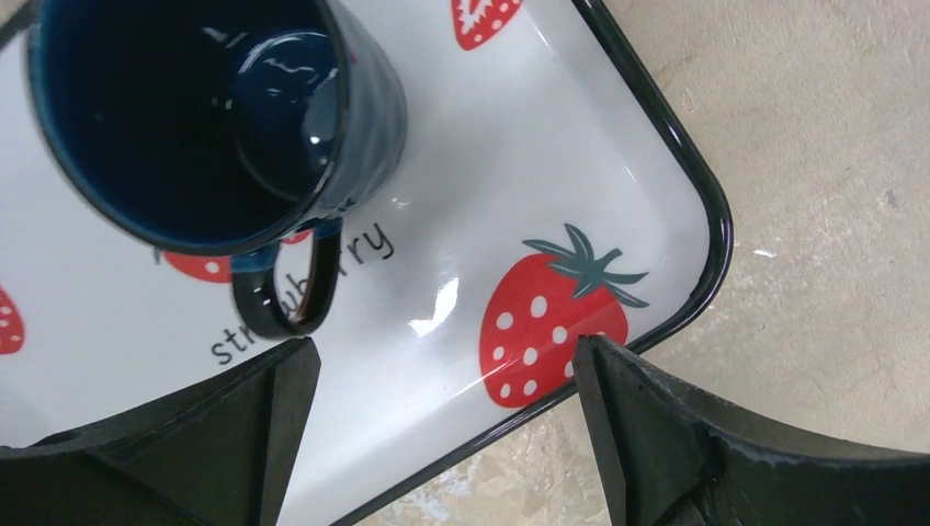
* **viewer distance to the navy mug (inches):** 7.7
* **the strawberry-print tray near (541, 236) lateral side vs the fingertips:** right
* **the navy mug lateral side vs the fingertips:** left
* **gripper advance to level with the strawberry-print tray (inches):** 2.6
